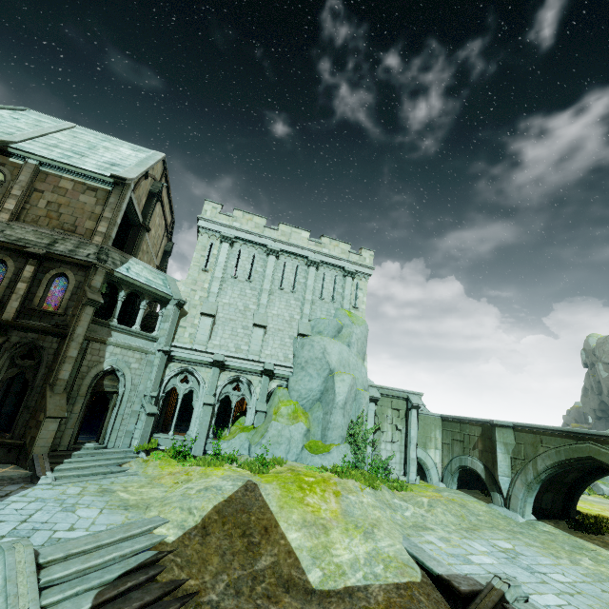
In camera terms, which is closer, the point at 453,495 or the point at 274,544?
the point at 274,544

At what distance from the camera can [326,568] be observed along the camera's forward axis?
946 cm

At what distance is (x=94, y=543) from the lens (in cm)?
791

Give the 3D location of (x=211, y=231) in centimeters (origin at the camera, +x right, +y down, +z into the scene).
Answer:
(-660, -518, 2166)

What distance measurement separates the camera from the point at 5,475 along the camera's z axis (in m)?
11.0

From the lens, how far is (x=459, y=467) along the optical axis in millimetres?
20812

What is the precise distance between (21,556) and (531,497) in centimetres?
2149

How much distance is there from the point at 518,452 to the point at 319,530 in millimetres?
13435

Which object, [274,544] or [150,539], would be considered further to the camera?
[274,544]

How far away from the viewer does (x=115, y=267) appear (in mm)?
16031

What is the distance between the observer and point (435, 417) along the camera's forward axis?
76.2 feet

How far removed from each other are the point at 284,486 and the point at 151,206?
20.2 metres

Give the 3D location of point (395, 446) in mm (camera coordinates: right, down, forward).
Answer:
(6374, 9979, 21359)

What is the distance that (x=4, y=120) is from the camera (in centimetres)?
1884

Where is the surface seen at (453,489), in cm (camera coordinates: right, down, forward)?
(1027, 1276, 2100)

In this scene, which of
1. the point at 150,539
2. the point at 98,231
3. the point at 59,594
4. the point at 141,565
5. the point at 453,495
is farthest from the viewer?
the point at 453,495

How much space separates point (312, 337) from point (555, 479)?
15.8 m

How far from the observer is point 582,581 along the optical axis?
10.1 m

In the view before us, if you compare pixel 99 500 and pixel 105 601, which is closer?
pixel 105 601

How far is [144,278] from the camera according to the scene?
17641 mm

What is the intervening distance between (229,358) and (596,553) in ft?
64.5

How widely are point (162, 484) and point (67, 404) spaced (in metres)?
5.73

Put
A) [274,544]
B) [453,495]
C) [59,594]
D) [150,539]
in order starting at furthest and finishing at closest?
[453,495], [274,544], [150,539], [59,594]
